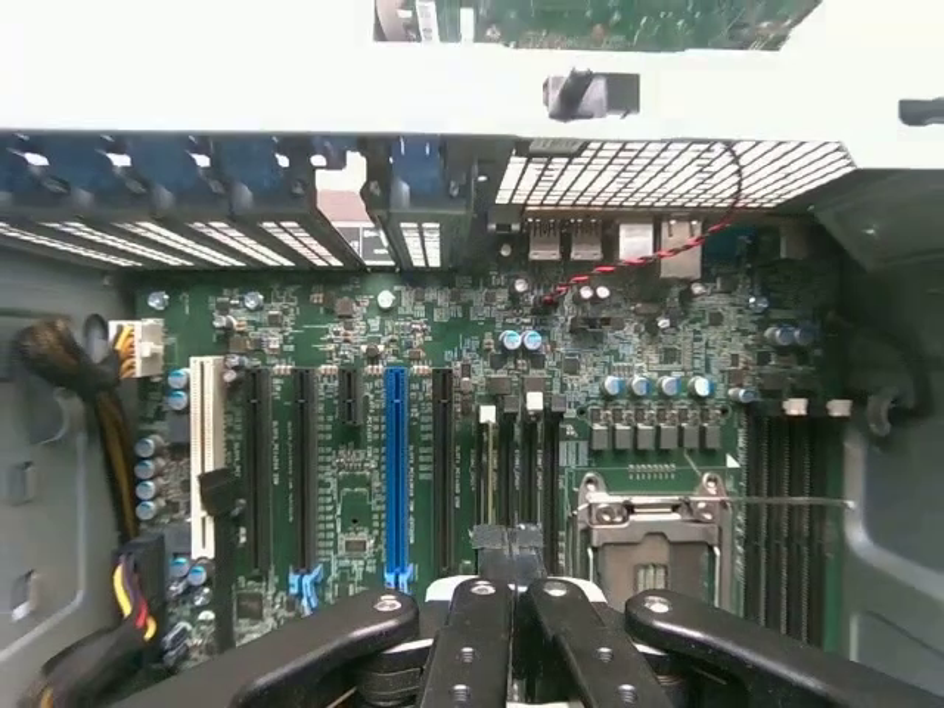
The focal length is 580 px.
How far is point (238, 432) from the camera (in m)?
0.259
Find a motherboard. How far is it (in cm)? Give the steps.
Position in the image: (391, 413)
Edges: (138, 458), (834, 433)
Size in pixels = √((834 - 138)² + (458 - 433)²) = 696 px
Actual size ≈ 31.6 cm
Distance from the camera = focal length · actual size / size in pixels = 580 · 31.6 / 696 = 26.3 cm
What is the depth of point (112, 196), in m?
0.148
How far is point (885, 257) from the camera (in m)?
0.206
